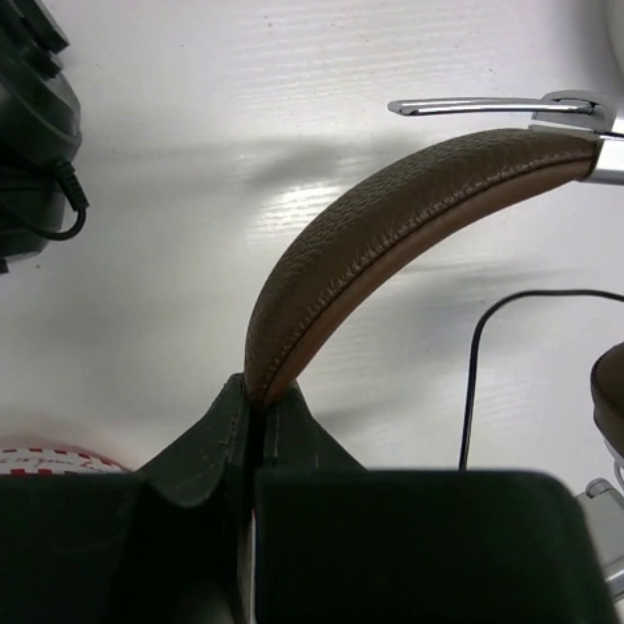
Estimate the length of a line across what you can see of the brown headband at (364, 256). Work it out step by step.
True span ≈ 7.3 cm
Edge pixels: (246, 342), (537, 132)
Span in the image = √((537 - 246)² + (342 - 132)²) = 359 px
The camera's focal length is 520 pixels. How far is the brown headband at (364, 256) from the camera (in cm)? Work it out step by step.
Depth = focal length × true span / span in the image = 520 × 7.3 / 359 = 10.6 cm
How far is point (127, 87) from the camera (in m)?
0.242
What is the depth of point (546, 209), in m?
0.285
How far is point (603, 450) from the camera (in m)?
0.330
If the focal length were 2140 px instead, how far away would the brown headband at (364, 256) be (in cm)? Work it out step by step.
Depth = focal length × true span / span in the image = 2140 × 7.3 / 359 = 43.5 cm
